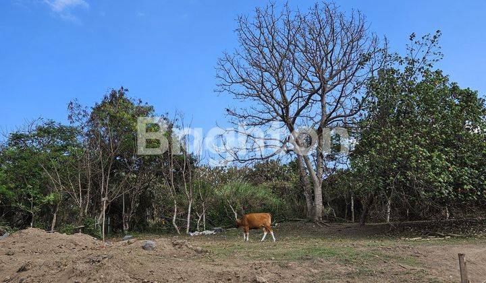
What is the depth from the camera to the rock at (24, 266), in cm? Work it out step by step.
Opposite edges: (16, 270), (30, 265)
Real size across the view ≈ 31.3 cm
Size in pixels = √((30 - 16)² + (270 - 265)²) = 15 px
Focal length ≈ 420 px
Depth = focal length × real size / size in pixels = 420 × 31.3 / 15 = 876.4 cm
